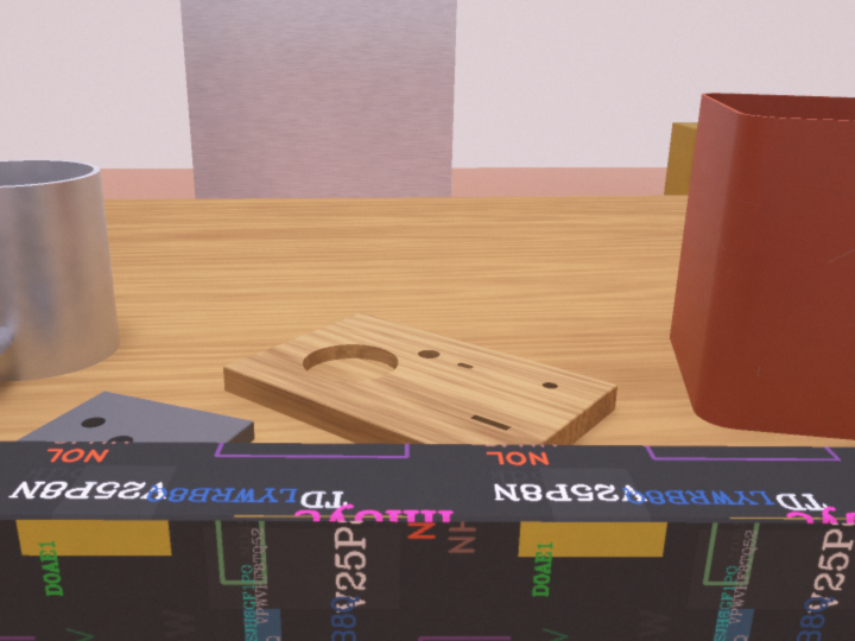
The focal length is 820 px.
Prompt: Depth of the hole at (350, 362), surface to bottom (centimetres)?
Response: 0.8

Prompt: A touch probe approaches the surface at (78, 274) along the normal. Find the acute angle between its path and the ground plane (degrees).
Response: 0

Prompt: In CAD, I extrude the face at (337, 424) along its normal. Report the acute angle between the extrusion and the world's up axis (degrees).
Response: 90

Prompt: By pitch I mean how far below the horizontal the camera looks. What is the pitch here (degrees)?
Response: 20

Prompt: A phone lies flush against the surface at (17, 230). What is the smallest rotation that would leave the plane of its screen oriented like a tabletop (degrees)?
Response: 90

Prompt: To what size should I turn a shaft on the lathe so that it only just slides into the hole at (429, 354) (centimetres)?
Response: 1.1

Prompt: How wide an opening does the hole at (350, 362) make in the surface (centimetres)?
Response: 4.7

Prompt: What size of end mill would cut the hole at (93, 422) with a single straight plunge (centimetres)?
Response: 1.0

